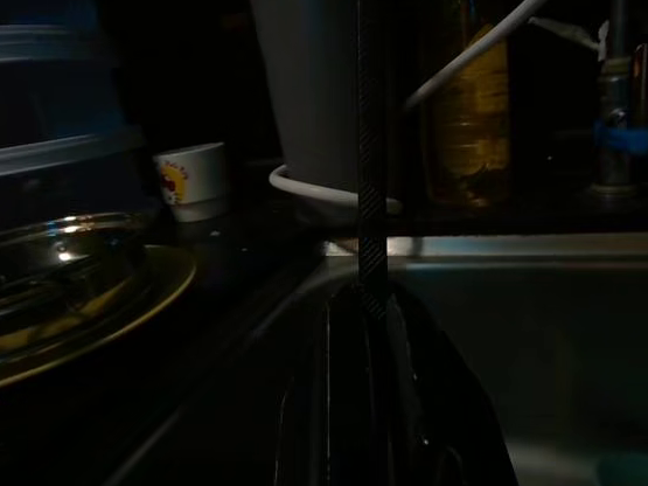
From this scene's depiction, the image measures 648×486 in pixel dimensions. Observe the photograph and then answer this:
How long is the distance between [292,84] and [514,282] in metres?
0.248

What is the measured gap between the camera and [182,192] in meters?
0.524

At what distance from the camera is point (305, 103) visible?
0.402m

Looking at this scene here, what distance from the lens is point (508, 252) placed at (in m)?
0.388

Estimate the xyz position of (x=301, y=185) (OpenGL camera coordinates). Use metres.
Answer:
(-0.020, 0.052, -0.420)

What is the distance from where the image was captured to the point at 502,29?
0.328 meters

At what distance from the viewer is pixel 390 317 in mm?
84

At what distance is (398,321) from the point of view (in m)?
0.081

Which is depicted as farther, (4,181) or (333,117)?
(4,181)

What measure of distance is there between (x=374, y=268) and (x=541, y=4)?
0.979ft

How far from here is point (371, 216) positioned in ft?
0.303

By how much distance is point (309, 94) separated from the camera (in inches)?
15.61

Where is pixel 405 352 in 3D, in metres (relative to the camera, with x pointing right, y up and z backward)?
(0.013, -0.017, -0.074)

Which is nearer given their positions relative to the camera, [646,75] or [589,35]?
[646,75]

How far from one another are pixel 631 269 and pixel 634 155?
9.1 cm

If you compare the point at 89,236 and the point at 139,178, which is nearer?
the point at 89,236

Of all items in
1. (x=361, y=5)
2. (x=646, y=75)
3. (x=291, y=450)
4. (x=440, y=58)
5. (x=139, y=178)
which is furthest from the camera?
(x=139, y=178)

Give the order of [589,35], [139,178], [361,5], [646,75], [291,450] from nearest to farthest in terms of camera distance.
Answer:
[291,450], [361,5], [646,75], [589,35], [139,178]

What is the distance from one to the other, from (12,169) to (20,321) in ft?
0.890

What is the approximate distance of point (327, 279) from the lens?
1.348ft

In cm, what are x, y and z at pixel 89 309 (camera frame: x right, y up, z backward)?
(-13.0, -3.6, -26.5)

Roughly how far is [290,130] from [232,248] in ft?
0.389

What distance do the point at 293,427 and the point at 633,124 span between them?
1.212ft
